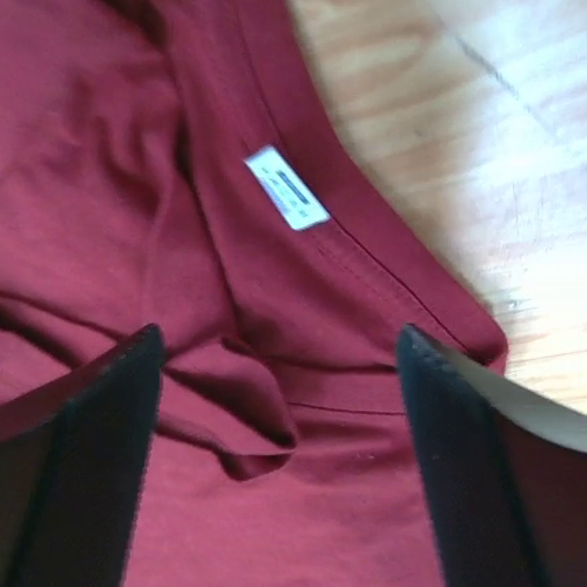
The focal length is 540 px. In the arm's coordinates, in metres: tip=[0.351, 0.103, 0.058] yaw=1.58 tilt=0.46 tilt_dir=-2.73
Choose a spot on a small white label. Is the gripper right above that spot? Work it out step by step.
Small white label: at (286, 190)
Where the gripper would land: (302, 286)
Error right in the image ≈ -0.005 m
Error up in the image ≈ 0.035 m
Image right, in the arm's axes = (cos(yaw), sin(yaw)) = (cos(1.58), sin(1.58)) = (-0.009, 1.000)
Image up, in the arm's axes = (-sin(yaw), cos(yaw)) = (-1.000, -0.009)
Move = error right × image right + error up × image up = -0.005 × (-0.009, 1.000) + 0.035 × (-1.000, -0.009) = (-0.035, -0.005) m
Target = tip + move = (0.351, 0.103) + (-0.035, -0.005) = (0.316, 0.098) m
Distance to move = √((-0.035)² + (-0.005)²) = 0.035 m
Lined up (within 0.02 m)? 0.035 ≥ 0.02, so no
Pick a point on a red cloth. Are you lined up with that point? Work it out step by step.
Red cloth: at (63, 103)
Where the gripper would land: (302, 286)
Error right in the image ≈ -0.077 m
Error up in the image ≈ 0.058 m
Image right, in the arm's axes = (cos(yaw), sin(yaw)) = (cos(1.58), sin(1.58)) = (-0.009, 1.000)
Image up, in the arm's axes = (-sin(yaw), cos(yaw)) = (-1.000, -0.009)
Move = error right × image right + error up × image up = -0.077 × (-0.009, 1.000) + 0.058 × (-1.000, -0.009) = (-0.057, -0.078) m
Target = tip + move = (0.351, 0.103) + (-0.057, -0.078) = (0.294, 0.025) m
Distance to move = √((-0.057)² + (-0.078)²) = 0.097 m
Lined up (within 0.02 m)? 0.097 ≥ 0.02, so no
